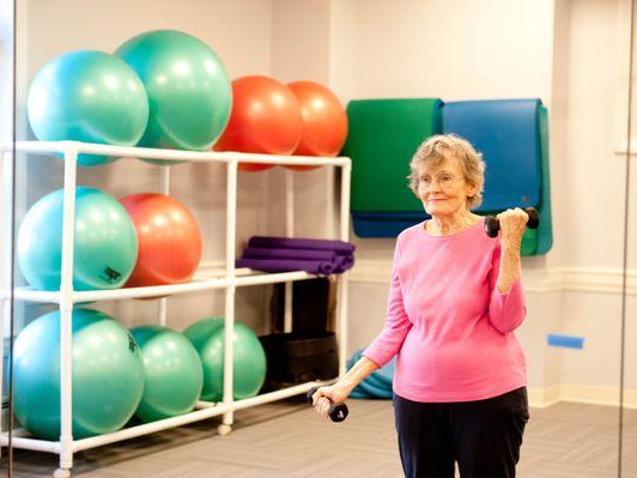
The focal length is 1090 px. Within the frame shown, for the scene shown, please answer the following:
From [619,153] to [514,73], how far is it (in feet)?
2.84

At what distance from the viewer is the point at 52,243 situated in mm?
3595

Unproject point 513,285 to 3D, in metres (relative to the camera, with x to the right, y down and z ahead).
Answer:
(0.38, 0.09, 2.11)

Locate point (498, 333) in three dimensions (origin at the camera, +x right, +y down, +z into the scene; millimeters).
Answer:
(363, 190, 2196)

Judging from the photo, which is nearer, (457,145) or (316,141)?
(457,145)

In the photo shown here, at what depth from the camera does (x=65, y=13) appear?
4218mm

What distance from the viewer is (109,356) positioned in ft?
12.1

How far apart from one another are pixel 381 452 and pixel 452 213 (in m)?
1.88

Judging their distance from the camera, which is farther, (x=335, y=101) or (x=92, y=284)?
(x=335, y=101)

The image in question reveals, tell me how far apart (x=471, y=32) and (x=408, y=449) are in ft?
9.60

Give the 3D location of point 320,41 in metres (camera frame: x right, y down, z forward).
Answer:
(0.01, -0.94, 5.19)

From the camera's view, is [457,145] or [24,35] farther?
[24,35]

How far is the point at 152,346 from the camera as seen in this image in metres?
4.04

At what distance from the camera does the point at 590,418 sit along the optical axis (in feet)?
13.4

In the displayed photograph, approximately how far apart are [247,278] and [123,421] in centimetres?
94

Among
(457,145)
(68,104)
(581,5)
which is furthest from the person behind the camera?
(581,5)

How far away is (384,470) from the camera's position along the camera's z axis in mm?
3758

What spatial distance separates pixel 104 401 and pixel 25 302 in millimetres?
464

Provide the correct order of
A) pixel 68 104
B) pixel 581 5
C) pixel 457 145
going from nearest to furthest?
pixel 457 145, pixel 68 104, pixel 581 5

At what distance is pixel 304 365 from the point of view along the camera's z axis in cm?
485

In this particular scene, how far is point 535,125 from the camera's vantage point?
4.63 meters

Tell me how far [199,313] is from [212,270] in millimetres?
202

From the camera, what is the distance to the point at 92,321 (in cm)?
377
